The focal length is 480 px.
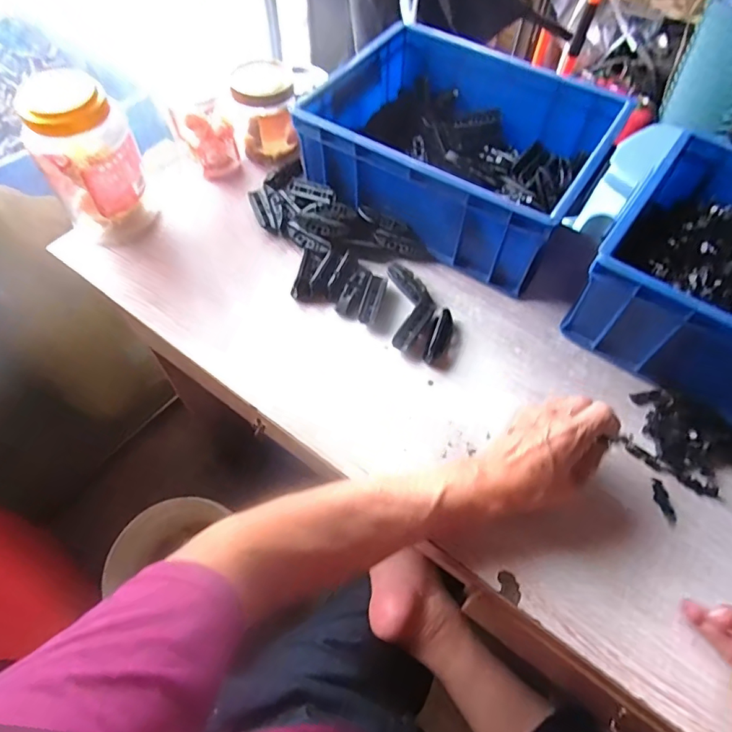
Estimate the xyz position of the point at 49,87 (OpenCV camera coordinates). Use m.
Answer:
(-0.337, -0.297, 0.516)

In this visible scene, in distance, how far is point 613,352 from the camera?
0.54 meters

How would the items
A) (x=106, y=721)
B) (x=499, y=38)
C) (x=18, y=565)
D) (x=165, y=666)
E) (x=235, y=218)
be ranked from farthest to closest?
(x=499, y=38) → (x=18, y=565) → (x=235, y=218) → (x=165, y=666) → (x=106, y=721)

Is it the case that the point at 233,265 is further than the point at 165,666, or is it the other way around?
the point at 233,265

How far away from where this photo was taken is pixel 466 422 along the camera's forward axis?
50.6 cm

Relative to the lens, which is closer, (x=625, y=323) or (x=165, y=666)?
(x=165, y=666)

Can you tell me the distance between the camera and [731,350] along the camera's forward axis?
452 mm

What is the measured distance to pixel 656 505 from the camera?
1.515 feet

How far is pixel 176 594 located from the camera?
0.983ft

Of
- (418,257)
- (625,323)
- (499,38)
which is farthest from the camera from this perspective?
(499,38)

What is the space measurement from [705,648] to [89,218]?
2.607ft

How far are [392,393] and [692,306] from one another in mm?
292

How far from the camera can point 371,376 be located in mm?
537

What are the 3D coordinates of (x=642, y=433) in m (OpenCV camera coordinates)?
(0.285, 0.070, 0.501)

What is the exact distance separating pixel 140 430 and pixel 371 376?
0.93m

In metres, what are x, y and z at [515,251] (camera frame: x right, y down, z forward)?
(0.170, -0.130, 0.552)

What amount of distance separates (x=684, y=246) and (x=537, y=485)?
32.9 cm

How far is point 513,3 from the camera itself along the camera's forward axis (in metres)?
1.42

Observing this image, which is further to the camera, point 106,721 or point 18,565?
point 18,565

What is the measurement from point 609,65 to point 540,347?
59.30 inches

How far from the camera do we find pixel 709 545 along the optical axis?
44.1 cm

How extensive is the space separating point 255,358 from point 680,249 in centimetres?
47.8

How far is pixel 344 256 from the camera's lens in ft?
1.92
